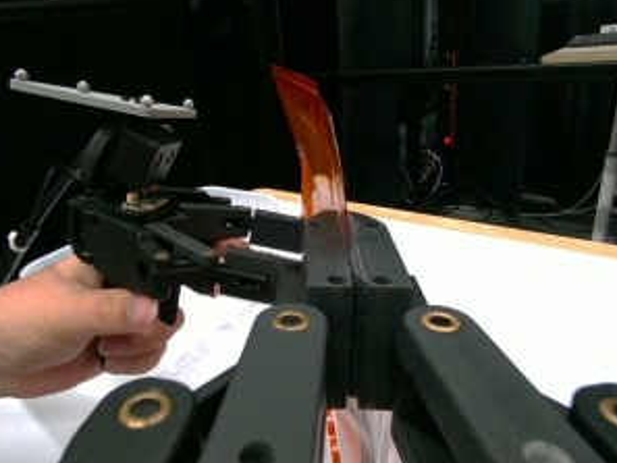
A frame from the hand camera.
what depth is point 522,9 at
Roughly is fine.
It's roughly 145 centimetres from the lens.
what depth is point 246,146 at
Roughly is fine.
It's roughly 162 centimetres from the lens.
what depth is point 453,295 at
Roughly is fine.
It's roughly 43 centimetres from the lens.
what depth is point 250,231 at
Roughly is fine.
It's roughly 29 centimetres from the lens.
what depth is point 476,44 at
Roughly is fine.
It's roughly 167 centimetres from the lens.
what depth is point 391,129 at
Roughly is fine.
It's roughly 168 centimetres from the lens.
